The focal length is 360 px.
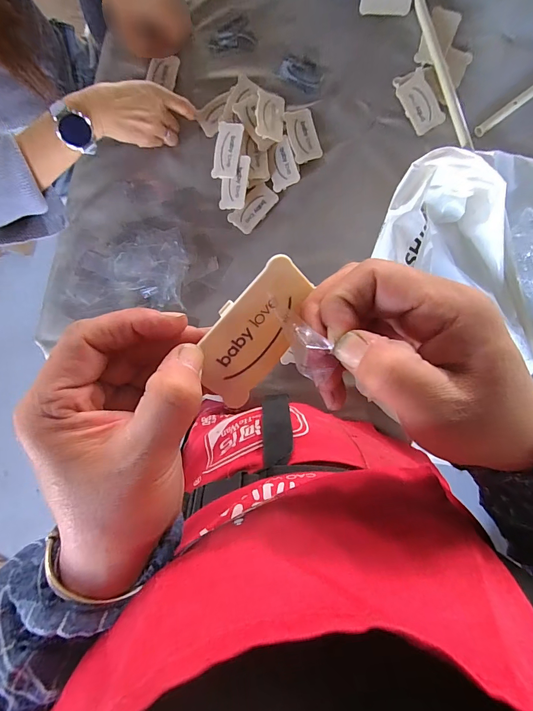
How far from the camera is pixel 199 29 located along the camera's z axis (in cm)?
53.4

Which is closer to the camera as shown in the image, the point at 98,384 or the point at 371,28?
the point at 98,384

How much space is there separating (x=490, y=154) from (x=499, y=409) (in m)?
0.527

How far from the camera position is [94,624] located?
0.168 metres

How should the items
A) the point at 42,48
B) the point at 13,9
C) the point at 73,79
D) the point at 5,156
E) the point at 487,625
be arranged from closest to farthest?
the point at 487,625 < the point at 5,156 < the point at 13,9 < the point at 42,48 < the point at 73,79

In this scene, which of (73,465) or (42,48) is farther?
(42,48)

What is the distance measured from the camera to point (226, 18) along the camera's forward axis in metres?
0.535

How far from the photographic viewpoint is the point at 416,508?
0.643 ft

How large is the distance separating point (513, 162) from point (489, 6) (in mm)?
223

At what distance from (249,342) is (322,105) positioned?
50.8cm

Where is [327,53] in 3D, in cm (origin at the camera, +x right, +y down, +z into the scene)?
(8.9, -44.0, 53.0)

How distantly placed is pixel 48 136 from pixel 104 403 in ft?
1.471

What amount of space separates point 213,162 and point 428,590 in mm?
566

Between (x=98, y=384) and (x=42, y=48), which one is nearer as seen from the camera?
(x=98, y=384)

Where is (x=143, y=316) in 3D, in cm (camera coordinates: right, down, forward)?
(-5.5, -1.7, 16.4)

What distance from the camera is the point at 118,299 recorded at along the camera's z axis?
1.801ft

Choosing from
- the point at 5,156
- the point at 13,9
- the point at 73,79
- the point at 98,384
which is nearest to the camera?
the point at 98,384

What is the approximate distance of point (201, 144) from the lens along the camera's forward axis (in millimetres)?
542

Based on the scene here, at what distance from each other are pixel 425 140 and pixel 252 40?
0.296 metres

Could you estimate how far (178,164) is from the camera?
1.791 feet

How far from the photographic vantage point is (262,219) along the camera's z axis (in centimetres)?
54.4

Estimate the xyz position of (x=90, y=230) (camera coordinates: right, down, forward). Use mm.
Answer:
(-267, -189, 551)

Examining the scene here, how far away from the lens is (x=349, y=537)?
17.0 centimetres
